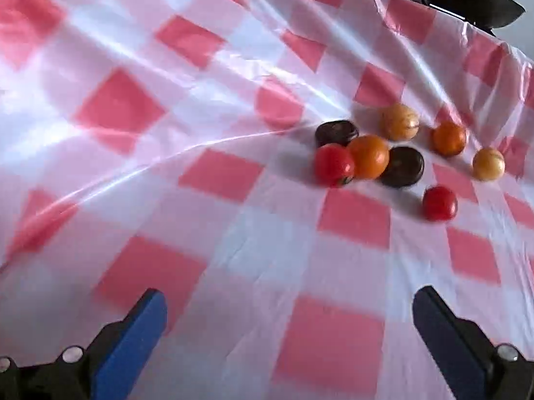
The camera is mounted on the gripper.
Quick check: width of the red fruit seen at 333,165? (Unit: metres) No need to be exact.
0.03 m

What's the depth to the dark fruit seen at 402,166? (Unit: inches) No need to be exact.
10 in

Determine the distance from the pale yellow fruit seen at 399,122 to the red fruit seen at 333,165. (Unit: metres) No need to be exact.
0.14 m

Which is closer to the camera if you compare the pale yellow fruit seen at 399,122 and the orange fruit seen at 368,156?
The orange fruit

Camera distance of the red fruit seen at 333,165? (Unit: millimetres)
236 mm

